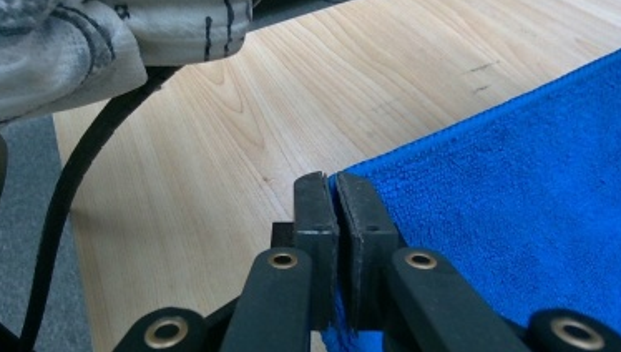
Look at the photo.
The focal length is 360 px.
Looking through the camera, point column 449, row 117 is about 10.4 in away.
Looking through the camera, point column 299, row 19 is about 13.8 in away.
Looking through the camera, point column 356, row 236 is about 3.1 in away.
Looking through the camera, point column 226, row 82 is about 11.6 in away.
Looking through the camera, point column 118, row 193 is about 8.9 in away.
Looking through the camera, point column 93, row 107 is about 11.1 in away.
